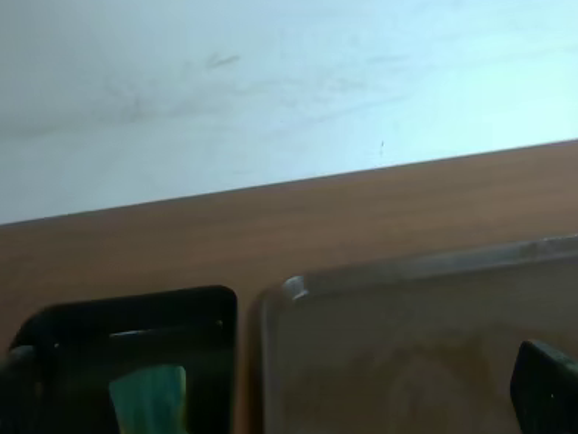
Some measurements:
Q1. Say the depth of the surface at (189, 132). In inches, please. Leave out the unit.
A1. 23.5

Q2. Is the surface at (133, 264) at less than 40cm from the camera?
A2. No

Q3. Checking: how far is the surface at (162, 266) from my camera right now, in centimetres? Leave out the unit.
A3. 51.9

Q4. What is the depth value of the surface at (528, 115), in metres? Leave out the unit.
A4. 0.616

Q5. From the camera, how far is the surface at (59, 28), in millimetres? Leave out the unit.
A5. 523

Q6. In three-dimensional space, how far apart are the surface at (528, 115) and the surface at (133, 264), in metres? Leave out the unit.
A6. 0.523

